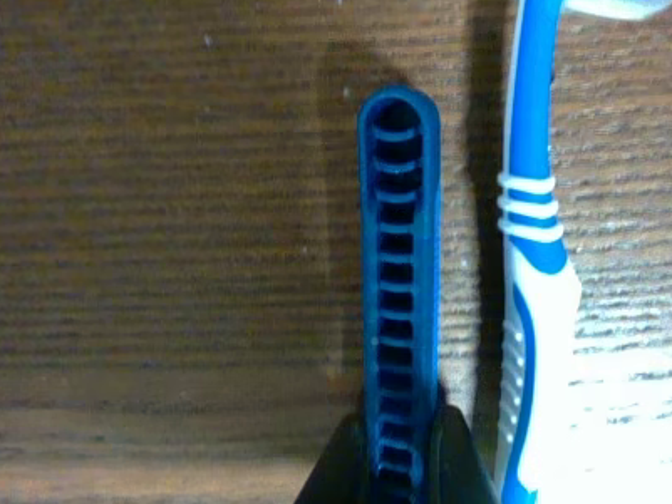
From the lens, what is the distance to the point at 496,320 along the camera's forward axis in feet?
0.30

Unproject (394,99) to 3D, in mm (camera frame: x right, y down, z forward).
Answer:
(9, -22, 79)

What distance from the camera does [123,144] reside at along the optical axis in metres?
0.09

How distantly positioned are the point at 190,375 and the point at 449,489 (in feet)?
0.16

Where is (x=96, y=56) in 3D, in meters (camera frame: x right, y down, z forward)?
(-0.036, -0.029, 0.083)

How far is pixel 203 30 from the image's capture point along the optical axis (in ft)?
0.27

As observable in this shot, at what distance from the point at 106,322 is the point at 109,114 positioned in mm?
34

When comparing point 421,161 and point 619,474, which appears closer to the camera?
point 421,161

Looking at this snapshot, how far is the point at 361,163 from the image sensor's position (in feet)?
0.26

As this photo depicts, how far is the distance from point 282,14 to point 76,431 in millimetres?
79

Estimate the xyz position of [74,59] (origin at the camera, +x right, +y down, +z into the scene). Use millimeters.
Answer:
(-39, -29, 84)

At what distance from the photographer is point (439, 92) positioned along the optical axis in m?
0.08

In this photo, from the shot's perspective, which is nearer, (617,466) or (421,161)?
(421,161)

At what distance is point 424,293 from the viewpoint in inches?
3.26

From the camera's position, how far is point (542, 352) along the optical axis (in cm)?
8.3

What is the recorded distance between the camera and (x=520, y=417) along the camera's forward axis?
8.7 cm

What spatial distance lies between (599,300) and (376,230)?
0.137 ft

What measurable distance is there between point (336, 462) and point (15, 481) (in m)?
0.07

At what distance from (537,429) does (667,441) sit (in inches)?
1.26

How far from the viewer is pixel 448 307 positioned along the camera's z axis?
0.301 feet
